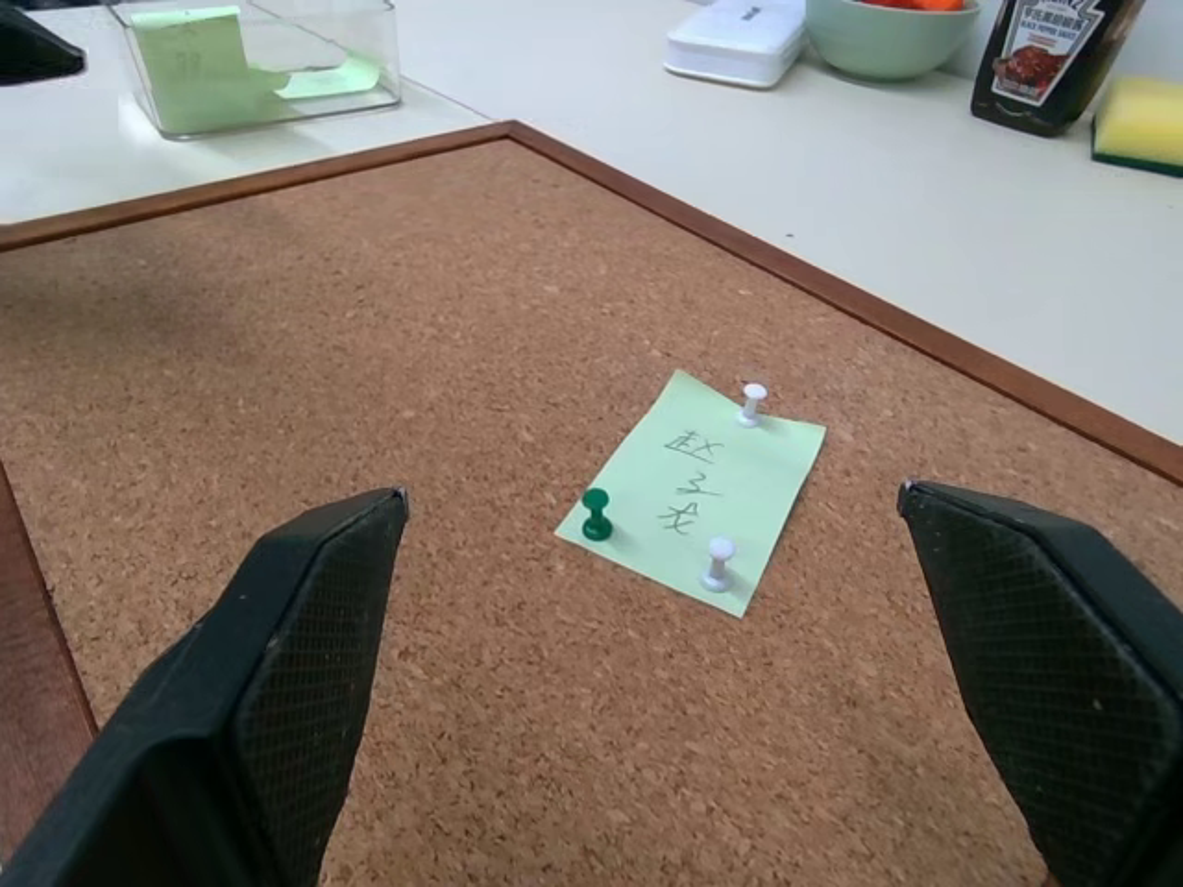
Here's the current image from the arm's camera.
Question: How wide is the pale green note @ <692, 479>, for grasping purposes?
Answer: about 5.0 centimetres

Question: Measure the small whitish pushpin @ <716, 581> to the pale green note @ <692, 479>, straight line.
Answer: about 3.4 centimetres

